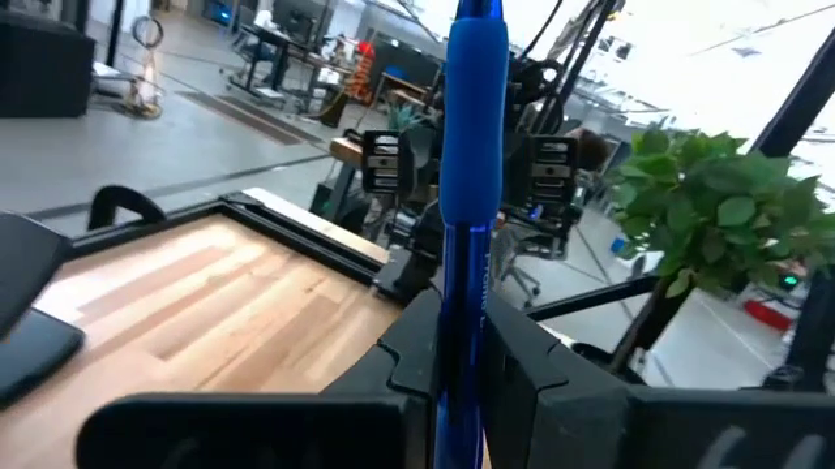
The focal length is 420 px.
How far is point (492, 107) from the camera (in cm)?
8.1
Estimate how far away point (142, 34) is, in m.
4.096
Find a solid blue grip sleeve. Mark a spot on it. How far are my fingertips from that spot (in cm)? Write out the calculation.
Where the fingertips would meet: pixel (459, 311), depth ≈ 11.0 cm
Solid blue grip sleeve: pixel (476, 47), depth ≈ 7.9 cm
Forward = object depth − fingertip depth = 7.9 − 11.0 = -3.1 cm
Right of the fingertips ≈ 0.0 cm
Down from the fingertips ≈ -5.5 cm
Distance = √(forward² + right² + down²) = √((-3.1)² + 0.0² + (-5.5)²) = 6.3 cm
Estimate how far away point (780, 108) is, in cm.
56.4
